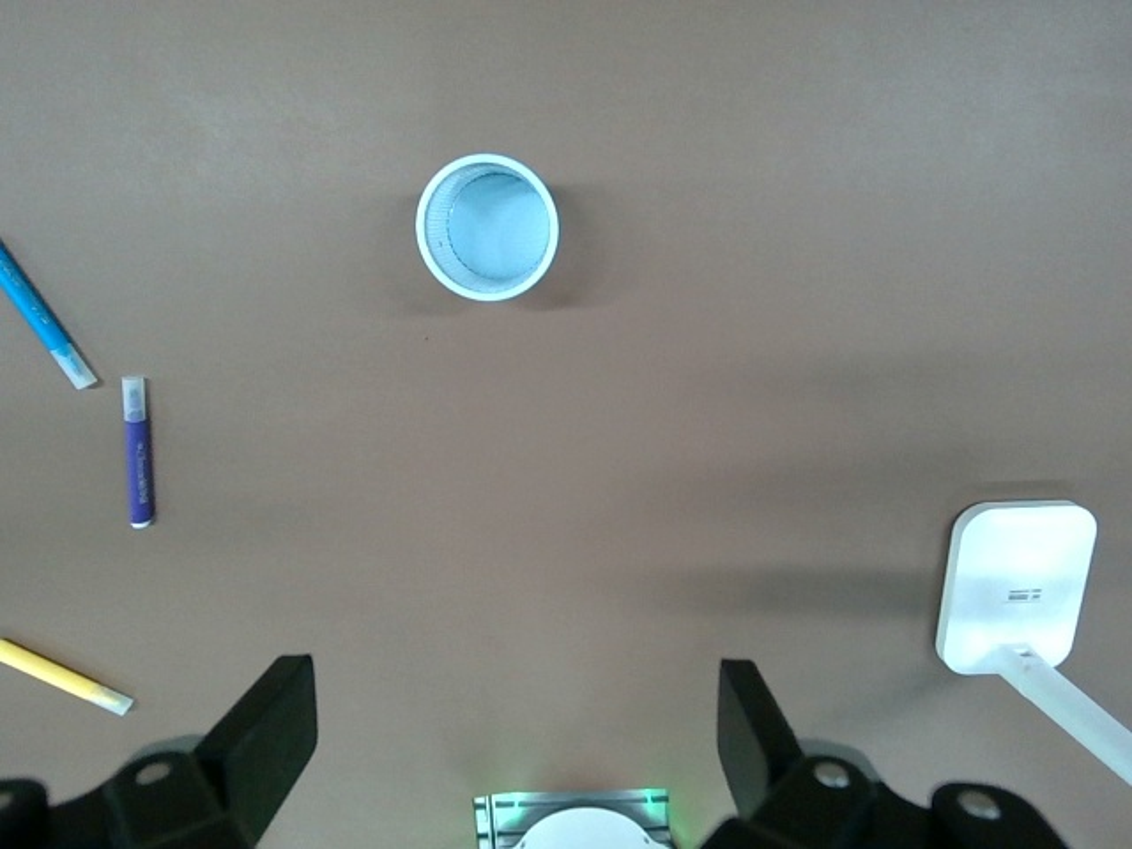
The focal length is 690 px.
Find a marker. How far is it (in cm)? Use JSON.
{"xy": [138, 450], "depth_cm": 56.0}
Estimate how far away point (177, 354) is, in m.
0.547
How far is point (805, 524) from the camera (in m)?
0.596
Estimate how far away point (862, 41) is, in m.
0.489
